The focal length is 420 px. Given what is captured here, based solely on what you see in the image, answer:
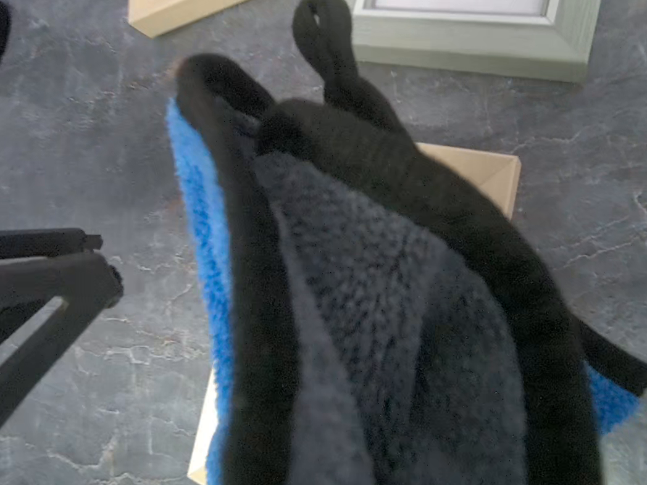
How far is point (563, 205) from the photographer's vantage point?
0.19 metres

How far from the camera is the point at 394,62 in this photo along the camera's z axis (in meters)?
0.23

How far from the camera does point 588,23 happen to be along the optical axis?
17.7 cm

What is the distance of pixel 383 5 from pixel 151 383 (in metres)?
0.27

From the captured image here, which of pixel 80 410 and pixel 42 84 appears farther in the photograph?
pixel 42 84

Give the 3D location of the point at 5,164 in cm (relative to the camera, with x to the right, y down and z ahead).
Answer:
(-29.0, -7.0, 41.5)

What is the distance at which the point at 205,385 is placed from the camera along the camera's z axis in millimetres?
280

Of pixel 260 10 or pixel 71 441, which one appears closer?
pixel 260 10

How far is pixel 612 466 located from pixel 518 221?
0.10 m

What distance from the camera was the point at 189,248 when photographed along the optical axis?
0.30 m

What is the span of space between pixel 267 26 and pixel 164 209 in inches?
5.55

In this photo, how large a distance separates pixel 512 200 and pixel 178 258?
0.22m

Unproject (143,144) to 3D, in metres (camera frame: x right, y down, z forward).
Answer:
(-0.135, -0.072, 0.329)

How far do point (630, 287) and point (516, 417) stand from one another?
15.3cm

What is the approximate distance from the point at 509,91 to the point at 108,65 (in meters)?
0.32

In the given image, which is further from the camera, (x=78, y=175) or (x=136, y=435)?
(x=78, y=175)

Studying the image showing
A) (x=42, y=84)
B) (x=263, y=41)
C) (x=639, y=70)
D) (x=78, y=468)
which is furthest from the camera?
(x=42, y=84)

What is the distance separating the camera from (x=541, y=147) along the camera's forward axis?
19.3cm

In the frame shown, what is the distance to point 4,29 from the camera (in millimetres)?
436

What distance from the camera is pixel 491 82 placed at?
207mm

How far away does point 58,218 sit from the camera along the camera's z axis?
0.37 metres

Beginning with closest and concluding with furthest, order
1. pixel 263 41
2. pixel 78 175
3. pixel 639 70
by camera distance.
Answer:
1. pixel 639 70
2. pixel 263 41
3. pixel 78 175

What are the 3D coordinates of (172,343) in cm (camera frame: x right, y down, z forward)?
(-9.8, 6.1, 29.6)
